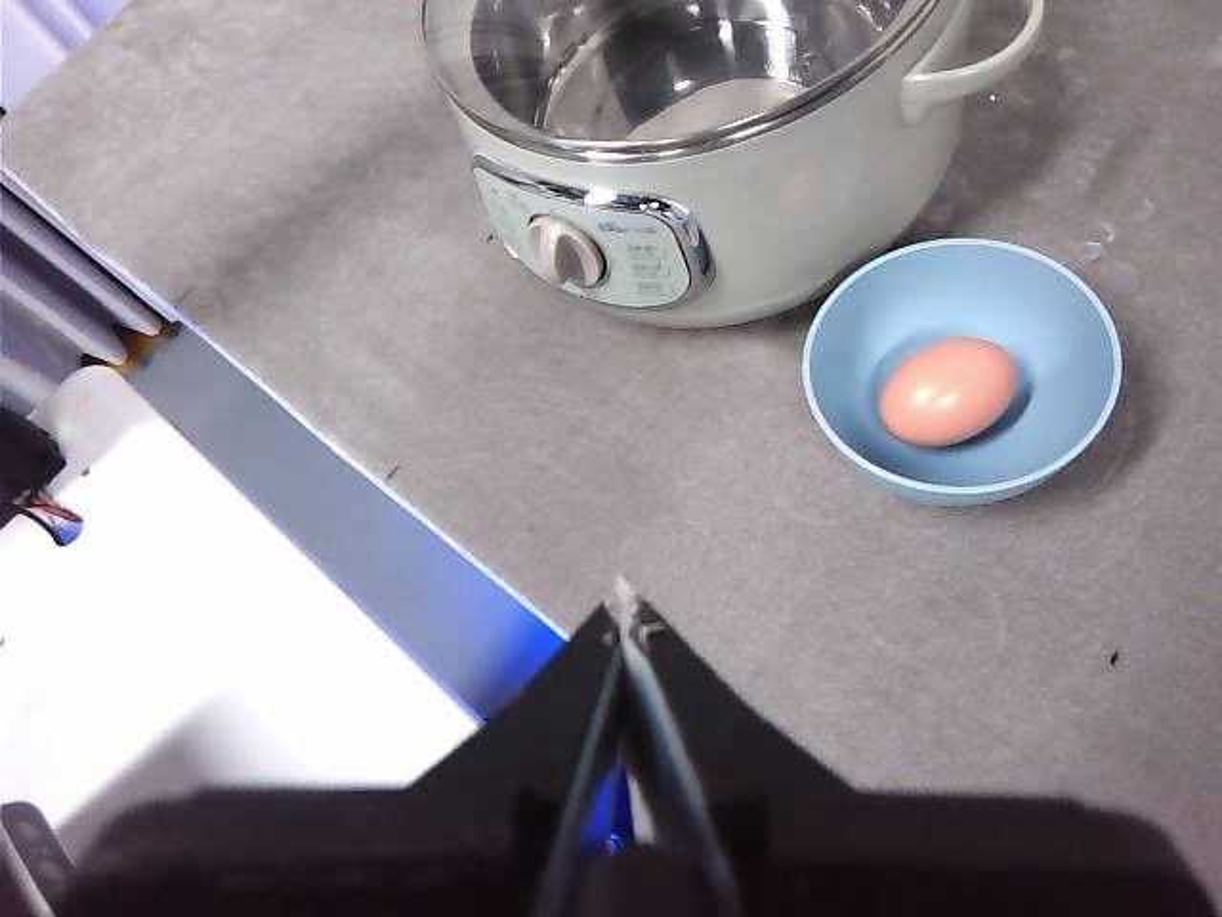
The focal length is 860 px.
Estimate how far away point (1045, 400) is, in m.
0.37
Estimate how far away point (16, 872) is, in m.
0.39
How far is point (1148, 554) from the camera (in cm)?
35.0
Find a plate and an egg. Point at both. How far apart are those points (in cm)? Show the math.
Plate: at (852, 426), depth ≈ 38.5 cm
Egg: at (949, 390), depth ≈ 36.1 cm
Offset across the image ≈ 3.7 cm
Depth offset = 38.5 − 36.1 = 2.4 cm
Straight-line distance = √(offset across the image² + depth offset²) = √(3.7² + 2.4²) = 4.4 cm
